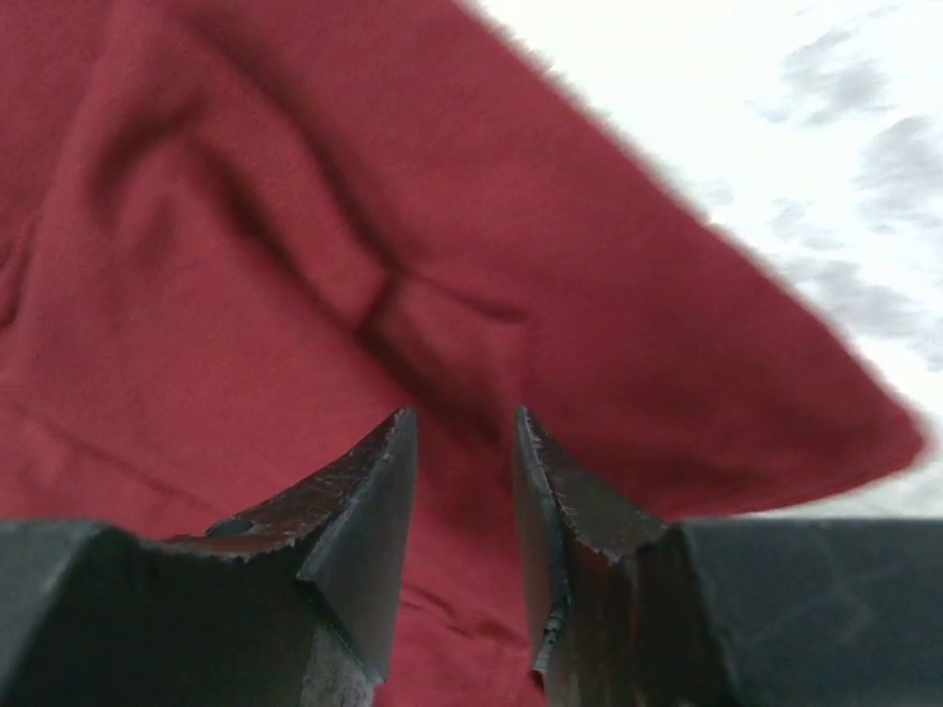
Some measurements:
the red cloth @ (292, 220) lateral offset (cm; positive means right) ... -4.8
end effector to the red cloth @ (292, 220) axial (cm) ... 4.9
